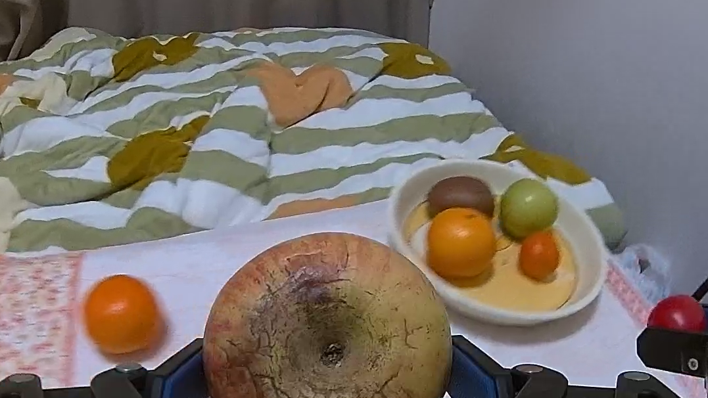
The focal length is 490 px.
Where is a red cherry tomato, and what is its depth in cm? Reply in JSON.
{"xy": [676, 312], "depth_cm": 17.2}
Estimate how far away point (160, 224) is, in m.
0.62
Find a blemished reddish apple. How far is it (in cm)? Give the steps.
Pixel: (325, 339)
Endpoints: (202, 352), (450, 352)
Size in the image = 450 - 202 = 248 px
Actual size ~ 6.5 cm
Distance = focal length * actual size / size in the image = 490 * 6.5 / 248 = 12.8 cm
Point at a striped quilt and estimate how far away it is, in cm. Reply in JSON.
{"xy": [95, 140], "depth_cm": 79.3}
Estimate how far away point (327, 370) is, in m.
0.12
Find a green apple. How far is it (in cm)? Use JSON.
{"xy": [526, 205], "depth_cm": 40.5}
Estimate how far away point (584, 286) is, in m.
0.37
